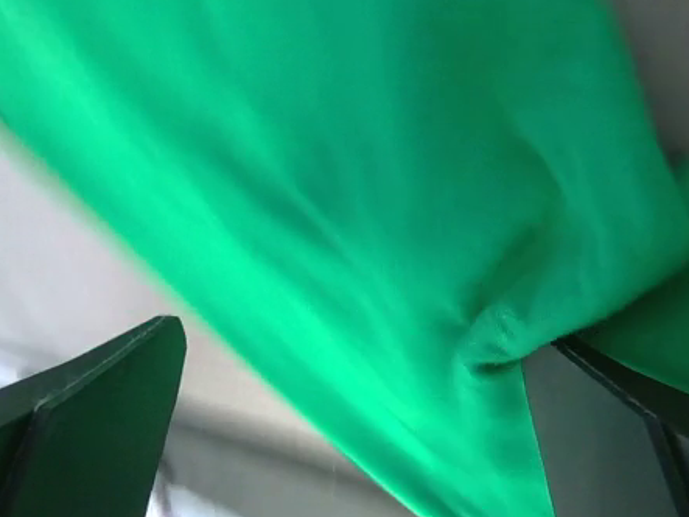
* **jaw tip to the green cloth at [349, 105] distance:** 54 mm.
